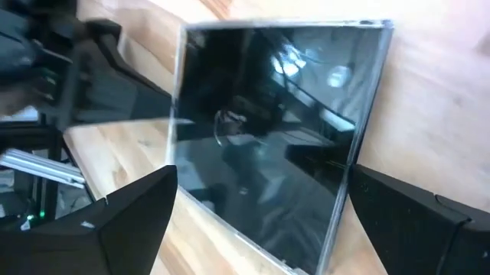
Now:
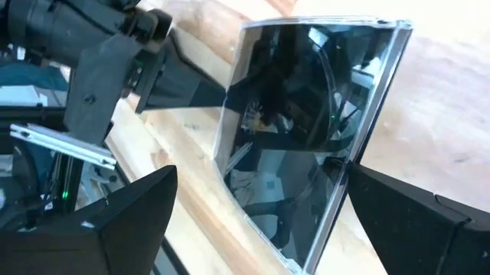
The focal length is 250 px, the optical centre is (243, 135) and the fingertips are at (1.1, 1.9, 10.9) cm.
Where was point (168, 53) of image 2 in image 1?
[89, 60]
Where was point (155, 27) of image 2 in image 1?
[79, 33]
